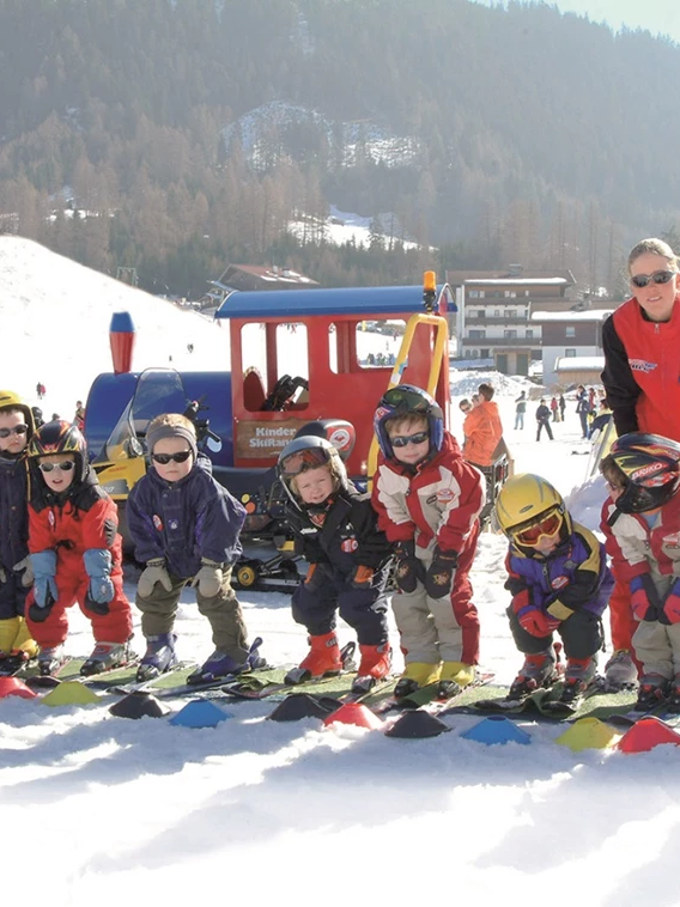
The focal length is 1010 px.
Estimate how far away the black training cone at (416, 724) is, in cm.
383.4
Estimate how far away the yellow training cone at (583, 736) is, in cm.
369.9
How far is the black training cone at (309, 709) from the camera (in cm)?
416.4
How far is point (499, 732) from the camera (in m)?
3.777
